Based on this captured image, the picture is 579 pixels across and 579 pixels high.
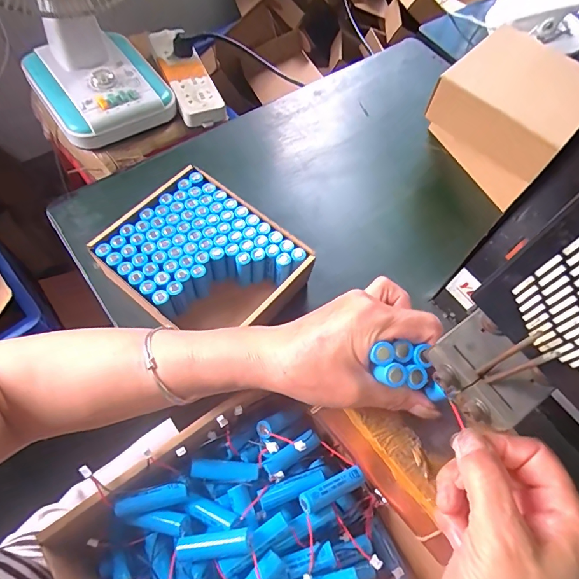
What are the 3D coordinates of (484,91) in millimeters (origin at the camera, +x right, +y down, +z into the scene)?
(214, -217, 451)

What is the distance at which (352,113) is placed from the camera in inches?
21.43

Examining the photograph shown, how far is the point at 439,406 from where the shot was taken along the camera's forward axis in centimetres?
25.8

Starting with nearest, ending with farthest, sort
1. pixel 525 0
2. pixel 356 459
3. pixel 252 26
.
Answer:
pixel 356 459 → pixel 525 0 → pixel 252 26

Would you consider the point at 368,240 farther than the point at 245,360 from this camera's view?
Yes

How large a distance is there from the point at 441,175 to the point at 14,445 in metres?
0.515

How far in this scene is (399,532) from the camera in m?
0.311

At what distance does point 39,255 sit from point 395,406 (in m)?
1.141

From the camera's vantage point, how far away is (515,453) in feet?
0.725

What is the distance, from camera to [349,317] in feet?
0.793

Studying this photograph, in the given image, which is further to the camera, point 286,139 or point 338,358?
point 286,139

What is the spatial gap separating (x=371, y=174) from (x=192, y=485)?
39.9 centimetres

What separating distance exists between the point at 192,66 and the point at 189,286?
23.72 inches

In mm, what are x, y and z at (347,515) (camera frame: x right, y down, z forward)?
(43, 166, 302)

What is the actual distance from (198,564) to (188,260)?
0.235 meters

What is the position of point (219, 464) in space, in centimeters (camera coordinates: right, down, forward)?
(-5.1, 12.8, 30.1)

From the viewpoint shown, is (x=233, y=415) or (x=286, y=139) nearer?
(x=233, y=415)

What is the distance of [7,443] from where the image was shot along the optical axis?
0.290 metres

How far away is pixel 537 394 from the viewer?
0.664 feet

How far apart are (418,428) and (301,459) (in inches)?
3.65

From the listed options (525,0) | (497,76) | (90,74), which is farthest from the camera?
(90,74)

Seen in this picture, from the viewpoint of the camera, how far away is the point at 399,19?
1.004m

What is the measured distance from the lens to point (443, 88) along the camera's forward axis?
17.39 inches
